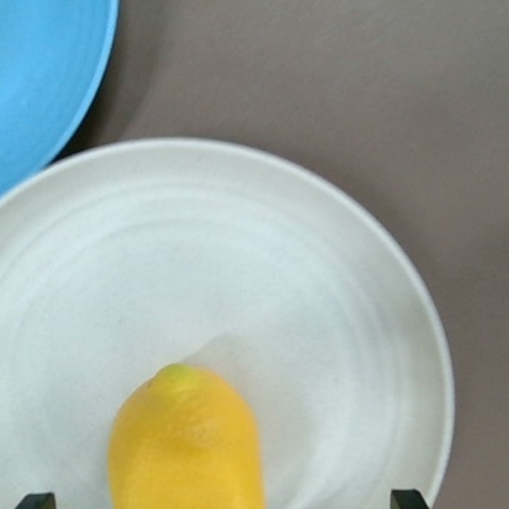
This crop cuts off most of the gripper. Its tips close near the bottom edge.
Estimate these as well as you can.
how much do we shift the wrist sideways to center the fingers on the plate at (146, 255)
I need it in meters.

Best guess: 0.036 meters left.

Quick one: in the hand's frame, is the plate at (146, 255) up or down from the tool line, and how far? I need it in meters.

Move the gripper 0.067 meters up.

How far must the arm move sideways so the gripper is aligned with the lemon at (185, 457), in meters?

0.015 meters left, roughly.

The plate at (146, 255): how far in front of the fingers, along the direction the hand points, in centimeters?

7.9 centimeters from the fingertips.

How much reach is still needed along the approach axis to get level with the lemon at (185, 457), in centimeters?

Approximately 2.9 centimeters.

